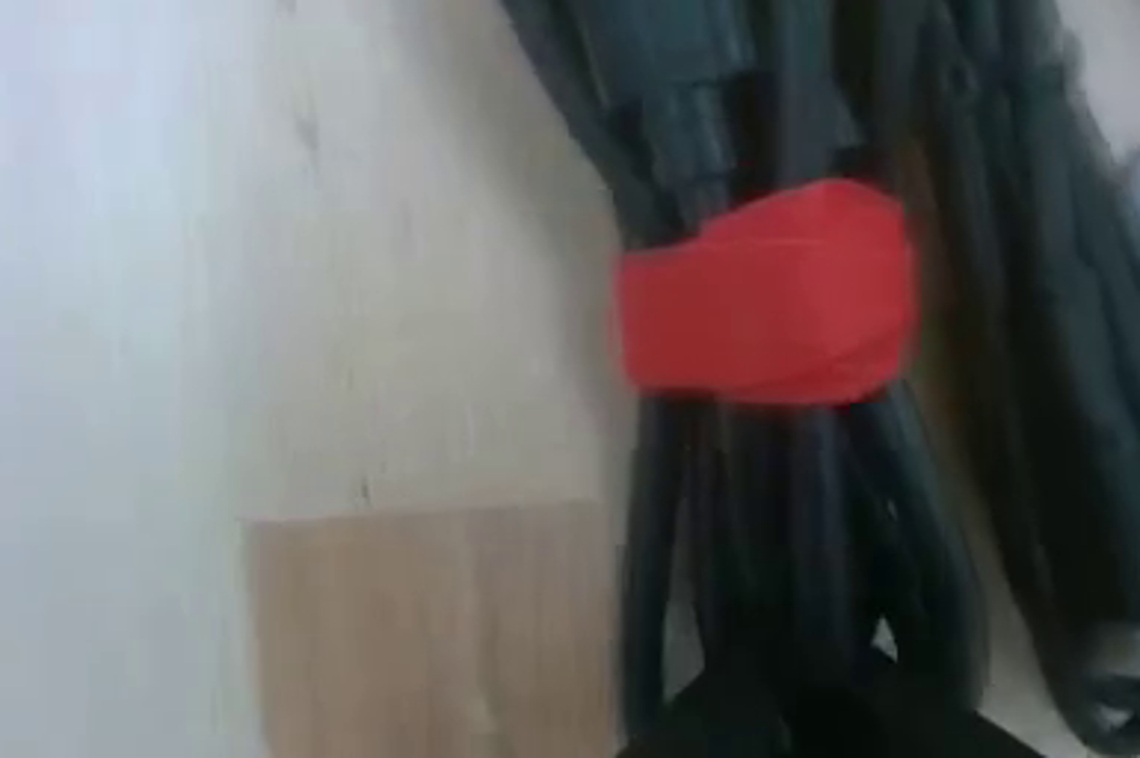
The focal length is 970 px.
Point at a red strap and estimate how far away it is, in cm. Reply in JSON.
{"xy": [771, 306], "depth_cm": 9.1}
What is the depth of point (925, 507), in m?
0.100
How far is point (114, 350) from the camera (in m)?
0.095
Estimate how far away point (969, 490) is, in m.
0.116
